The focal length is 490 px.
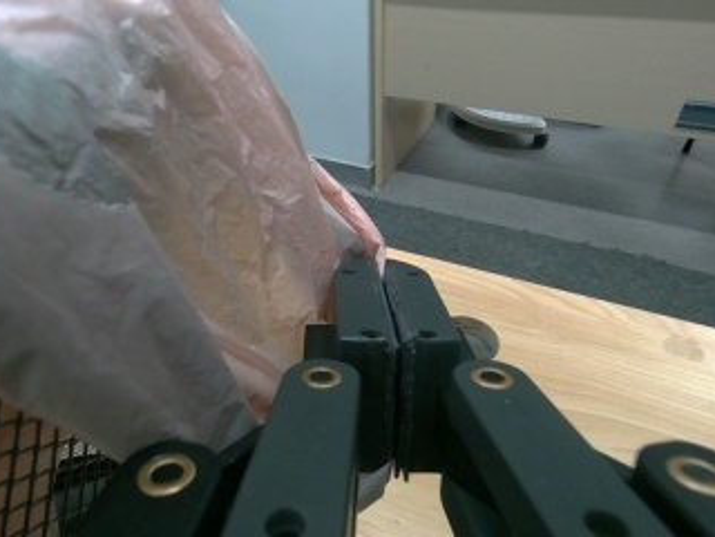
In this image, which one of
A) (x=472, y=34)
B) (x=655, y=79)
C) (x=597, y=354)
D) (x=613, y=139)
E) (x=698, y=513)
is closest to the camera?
(x=698, y=513)

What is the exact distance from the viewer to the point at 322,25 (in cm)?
141.7

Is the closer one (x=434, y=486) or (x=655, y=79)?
(x=434, y=486)

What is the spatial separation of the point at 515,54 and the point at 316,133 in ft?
2.241

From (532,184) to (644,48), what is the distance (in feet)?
1.922

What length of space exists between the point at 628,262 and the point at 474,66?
0.684 metres

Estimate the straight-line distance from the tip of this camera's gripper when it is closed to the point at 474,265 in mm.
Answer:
1289

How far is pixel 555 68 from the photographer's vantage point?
125.5 centimetres

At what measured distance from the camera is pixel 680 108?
1192 millimetres

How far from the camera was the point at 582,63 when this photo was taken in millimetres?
1221

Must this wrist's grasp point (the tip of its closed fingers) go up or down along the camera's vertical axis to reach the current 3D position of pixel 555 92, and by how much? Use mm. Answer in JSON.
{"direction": "up", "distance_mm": 467}

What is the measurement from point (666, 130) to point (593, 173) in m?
0.499

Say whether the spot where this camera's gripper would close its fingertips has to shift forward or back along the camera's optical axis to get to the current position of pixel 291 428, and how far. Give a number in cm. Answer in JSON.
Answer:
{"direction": "back", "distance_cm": 5.3}

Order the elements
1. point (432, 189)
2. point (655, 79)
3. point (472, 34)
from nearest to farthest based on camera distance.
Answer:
point (655, 79) < point (472, 34) < point (432, 189)

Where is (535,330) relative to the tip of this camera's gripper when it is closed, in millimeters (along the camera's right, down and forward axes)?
(131, 40, 262)

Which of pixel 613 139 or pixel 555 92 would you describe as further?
pixel 613 139

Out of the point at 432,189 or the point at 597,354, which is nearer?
the point at 597,354

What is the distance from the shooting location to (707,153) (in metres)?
1.816

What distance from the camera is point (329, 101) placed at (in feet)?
5.151

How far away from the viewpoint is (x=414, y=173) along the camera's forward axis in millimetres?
1765

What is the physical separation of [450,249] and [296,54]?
0.775 metres

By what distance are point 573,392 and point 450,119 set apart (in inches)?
75.44

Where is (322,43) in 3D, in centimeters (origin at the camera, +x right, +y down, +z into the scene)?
(-10.6, -67.6, 145.2)

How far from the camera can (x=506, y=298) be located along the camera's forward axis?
1.318 ft

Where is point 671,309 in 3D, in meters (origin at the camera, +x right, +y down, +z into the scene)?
(0.764, 0.101, 1.217)

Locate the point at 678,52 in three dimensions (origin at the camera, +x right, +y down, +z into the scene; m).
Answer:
(0.721, -0.487, 1.124)

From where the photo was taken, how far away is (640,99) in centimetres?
121.8
